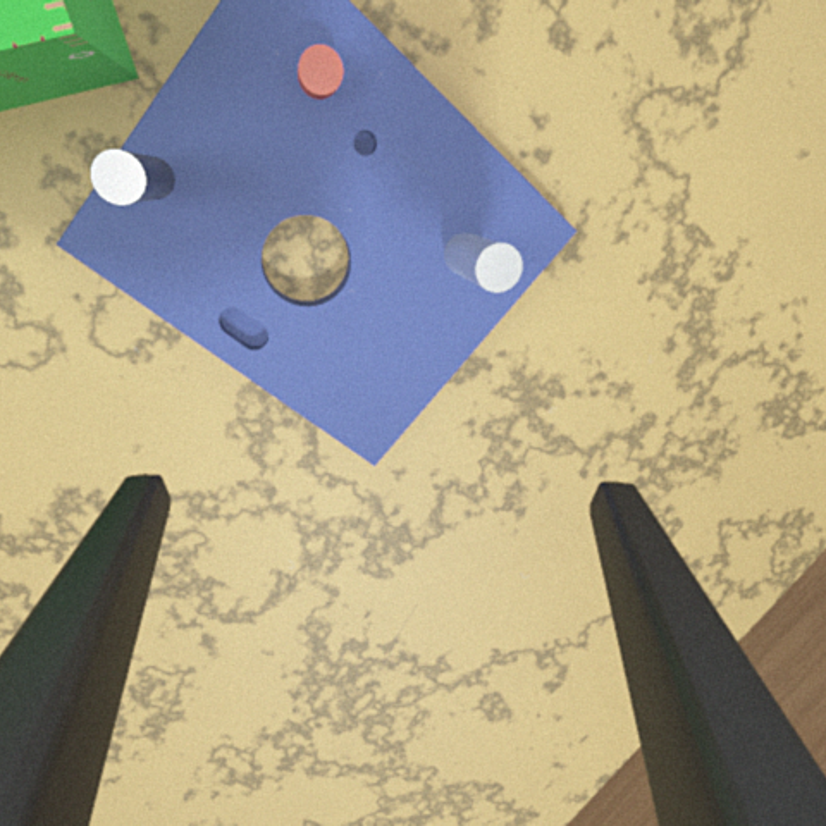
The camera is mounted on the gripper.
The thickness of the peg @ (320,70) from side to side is 1.1cm.
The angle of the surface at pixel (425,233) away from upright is 90°.
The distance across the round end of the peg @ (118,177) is 1.0cm.
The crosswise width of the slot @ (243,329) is 0.8cm.
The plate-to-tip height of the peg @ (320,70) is 1.0cm.
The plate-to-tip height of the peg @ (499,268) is 3.2cm.
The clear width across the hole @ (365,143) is 0.6cm.
